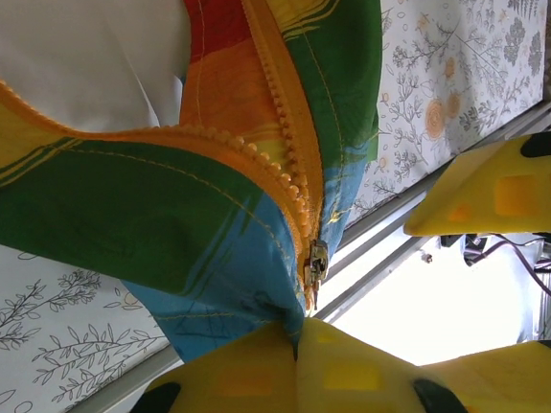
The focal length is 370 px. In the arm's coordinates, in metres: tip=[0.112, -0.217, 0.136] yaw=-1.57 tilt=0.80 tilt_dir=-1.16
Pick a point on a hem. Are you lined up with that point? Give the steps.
Hem: pixel (235, 288)
Spot straight below the gripper: (123, 245)
Error right in the image ≈ -0.016 m (as if seen from straight overhead; perspective puts the point's pixel right of the landing spot)
Error up in the image ≈ 0.018 m (as if seen from straight overhead; perspective puts the point's pixel below the landing spot)
Image right, in the arm's axes = (cos(yaw), sin(yaw)) = (cos(-1.57), sin(-1.57)) = (0.001, -1.000)
Image up, in the arm's axes = (-sin(yaw), cos(yaw)) = (1.000, 0.001)
Move = error right · image right + error up · image up = -0.016 · (0.001, -1.000) + 0.018 · (1.000, 0.001) = (0.018, 0.016) m
Target = tip + move = (0.112, -0.217) + (0.018, 0.016) = (0.130, -0.201) m
Distance to move = √(0.018² + 0.016²) = 0.024 m
Lined up (within 0.02 m)? 0.024 ≥ 0.02, so no
